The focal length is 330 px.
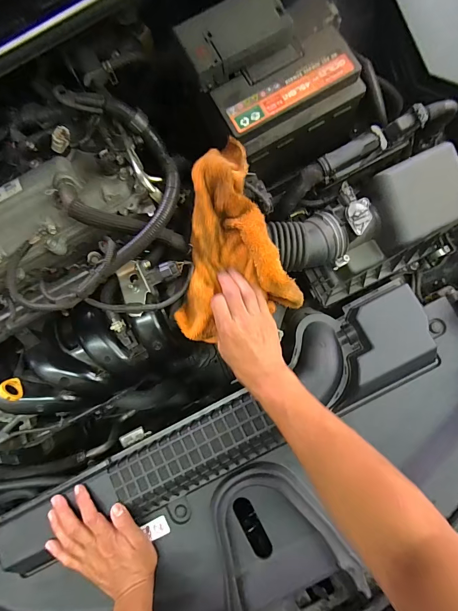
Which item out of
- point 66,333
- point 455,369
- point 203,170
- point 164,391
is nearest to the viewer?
point 203,170

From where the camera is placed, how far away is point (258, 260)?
0.445 metres

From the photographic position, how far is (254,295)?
0.462 m

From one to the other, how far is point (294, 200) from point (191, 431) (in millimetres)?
385

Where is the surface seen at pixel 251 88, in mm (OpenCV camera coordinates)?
(32, -305, 467)

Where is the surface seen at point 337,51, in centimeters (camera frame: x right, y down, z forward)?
(14.9, -34.9, 45.7)

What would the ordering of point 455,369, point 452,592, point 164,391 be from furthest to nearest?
1. point 164,391
2. point 455,369
3. point 452,592

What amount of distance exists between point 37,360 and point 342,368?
0.480 meters

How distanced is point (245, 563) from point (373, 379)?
1.048ft

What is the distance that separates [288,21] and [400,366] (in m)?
0.498

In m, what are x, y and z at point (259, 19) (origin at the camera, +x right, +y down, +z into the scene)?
(0.041, -0.382, 0.443)

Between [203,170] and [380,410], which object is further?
[380,410]

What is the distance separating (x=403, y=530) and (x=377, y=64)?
2.087 ft

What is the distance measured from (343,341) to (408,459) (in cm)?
19.8

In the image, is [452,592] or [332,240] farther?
[332,240]

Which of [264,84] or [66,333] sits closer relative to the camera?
[264,84]

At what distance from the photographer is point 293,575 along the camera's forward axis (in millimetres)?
460

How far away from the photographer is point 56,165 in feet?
1.524

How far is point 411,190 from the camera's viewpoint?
0.488 meters

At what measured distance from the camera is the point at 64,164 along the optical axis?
476mm

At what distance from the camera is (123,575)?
1.525ft

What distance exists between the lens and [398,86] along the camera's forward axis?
1.711 ft

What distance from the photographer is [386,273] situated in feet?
1.921
